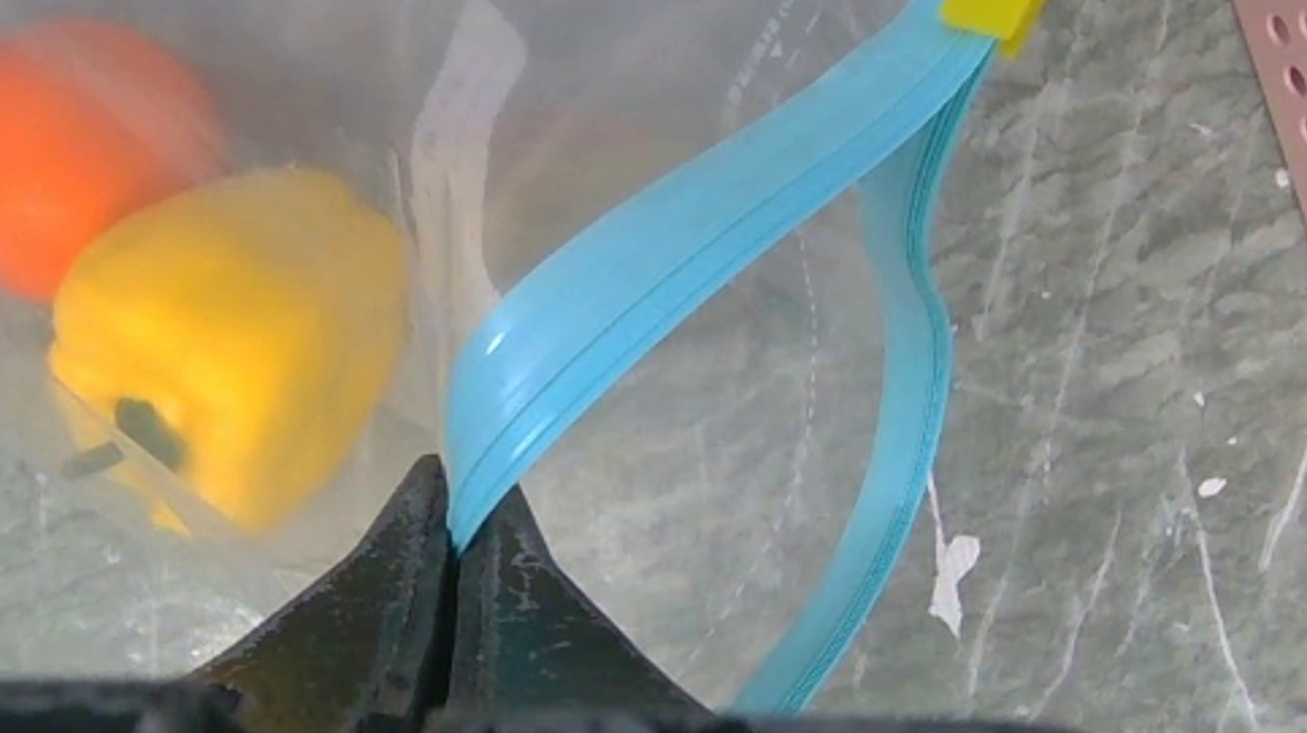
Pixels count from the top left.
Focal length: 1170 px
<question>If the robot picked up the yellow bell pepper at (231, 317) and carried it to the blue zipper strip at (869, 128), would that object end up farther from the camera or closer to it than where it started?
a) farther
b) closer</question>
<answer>b)</answer>
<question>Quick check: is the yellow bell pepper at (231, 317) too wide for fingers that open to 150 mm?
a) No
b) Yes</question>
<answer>a)</answer>
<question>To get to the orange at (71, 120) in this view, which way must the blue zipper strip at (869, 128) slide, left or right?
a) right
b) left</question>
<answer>b)</answer>
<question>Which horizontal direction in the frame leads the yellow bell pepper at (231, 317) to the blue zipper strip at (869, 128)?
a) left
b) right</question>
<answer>b)</answer>
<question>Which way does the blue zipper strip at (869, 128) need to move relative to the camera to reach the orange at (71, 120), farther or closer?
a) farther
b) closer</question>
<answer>a)</answer>
